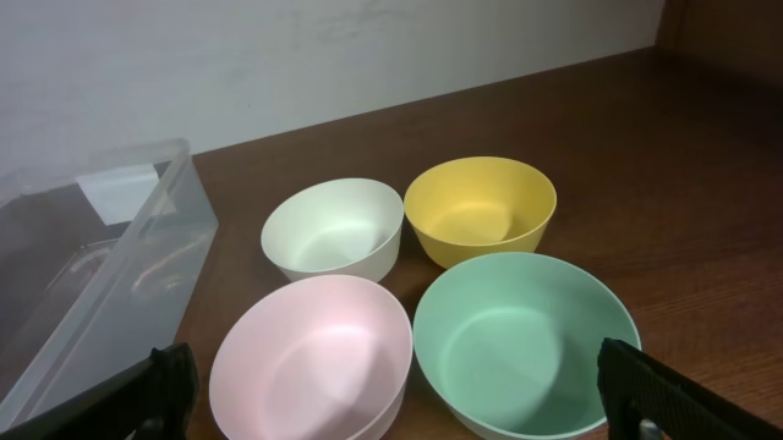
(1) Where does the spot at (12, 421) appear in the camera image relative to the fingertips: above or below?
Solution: Below.
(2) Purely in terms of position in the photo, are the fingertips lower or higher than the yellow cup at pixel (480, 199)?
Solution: Lower.
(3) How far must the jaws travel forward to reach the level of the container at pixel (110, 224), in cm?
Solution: 30.8 cm.
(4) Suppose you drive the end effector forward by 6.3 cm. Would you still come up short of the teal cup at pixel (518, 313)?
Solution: Yes.
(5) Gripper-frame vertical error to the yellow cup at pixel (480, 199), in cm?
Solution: 7.1 cm down.
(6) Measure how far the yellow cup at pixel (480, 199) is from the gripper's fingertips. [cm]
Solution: 30.6 cm.
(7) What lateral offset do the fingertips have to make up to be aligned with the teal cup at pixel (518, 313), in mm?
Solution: 91 mm to the right.
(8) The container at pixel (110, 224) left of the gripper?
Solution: Yes.
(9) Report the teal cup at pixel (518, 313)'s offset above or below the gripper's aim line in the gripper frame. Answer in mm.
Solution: 107 mm down.
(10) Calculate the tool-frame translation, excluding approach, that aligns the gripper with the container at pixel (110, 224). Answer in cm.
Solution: 30.0 cm to the left, 11.0 cm down.
